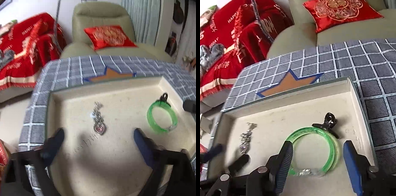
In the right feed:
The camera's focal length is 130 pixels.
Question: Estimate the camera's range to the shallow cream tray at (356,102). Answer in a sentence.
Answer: The camera is separated from the shallow cream tray at (356,102) by 17.4 centimetres.

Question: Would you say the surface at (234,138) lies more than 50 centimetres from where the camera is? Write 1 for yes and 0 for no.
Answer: 0

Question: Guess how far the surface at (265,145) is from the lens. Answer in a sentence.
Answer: The surface at (265,145) is at a depth of 21.5 centimetres.

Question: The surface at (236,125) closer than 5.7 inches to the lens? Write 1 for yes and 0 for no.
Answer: 0

